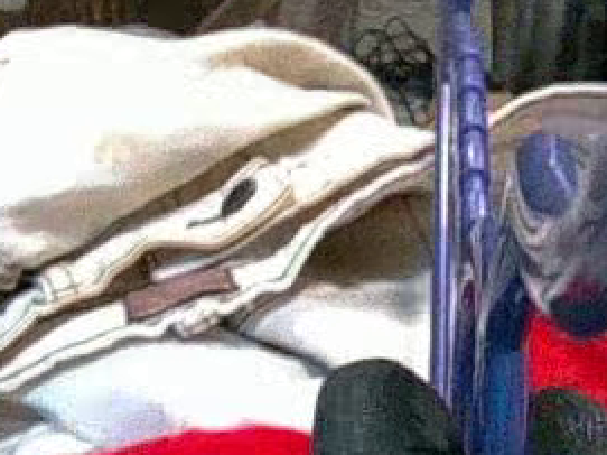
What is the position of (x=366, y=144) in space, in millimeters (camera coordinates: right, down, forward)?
(23, -29, 336)

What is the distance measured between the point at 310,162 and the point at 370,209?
0.03 meters

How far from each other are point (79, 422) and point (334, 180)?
0.12 m

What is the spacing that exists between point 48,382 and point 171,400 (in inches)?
1.71

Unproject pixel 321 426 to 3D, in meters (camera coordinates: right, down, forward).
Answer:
(0.002, 0.018, 0.078)

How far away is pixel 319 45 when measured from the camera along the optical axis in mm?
375

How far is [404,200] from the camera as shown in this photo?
328mm

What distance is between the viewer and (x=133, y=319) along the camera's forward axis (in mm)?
286

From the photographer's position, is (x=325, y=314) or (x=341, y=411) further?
(x=325, y=314)

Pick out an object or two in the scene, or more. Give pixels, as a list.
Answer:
- hanger (458,149)

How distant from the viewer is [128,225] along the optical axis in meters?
0.31

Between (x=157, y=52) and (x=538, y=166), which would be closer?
(x=538, y=166)

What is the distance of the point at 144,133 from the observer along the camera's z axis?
0.32 meters

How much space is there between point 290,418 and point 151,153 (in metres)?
0.11

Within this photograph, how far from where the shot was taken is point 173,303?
28.9cm

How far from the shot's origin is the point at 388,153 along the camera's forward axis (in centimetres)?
32.5

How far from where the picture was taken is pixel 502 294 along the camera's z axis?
2.97 inches
